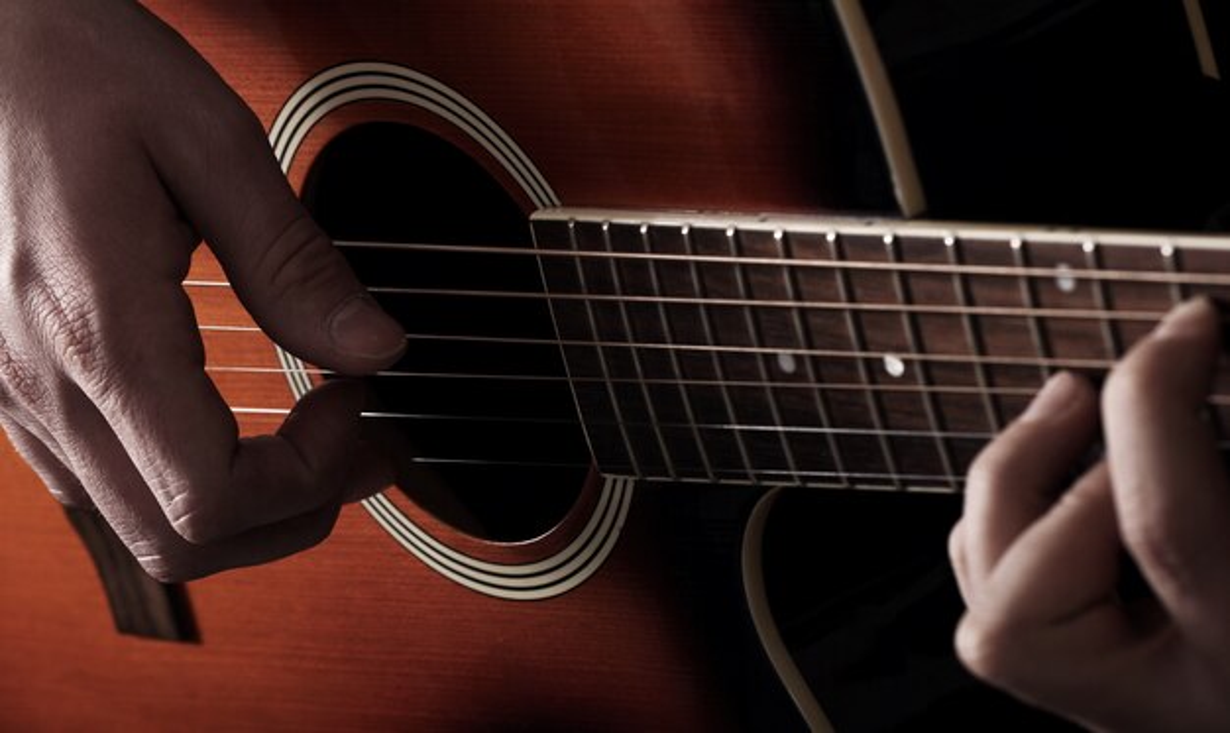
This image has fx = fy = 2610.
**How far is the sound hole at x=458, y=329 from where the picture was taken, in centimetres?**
60.5

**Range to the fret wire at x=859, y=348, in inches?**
20.9

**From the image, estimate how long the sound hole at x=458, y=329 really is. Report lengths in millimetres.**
102

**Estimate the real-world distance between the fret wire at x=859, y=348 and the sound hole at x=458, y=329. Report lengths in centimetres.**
11.4

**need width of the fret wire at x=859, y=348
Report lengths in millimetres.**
2

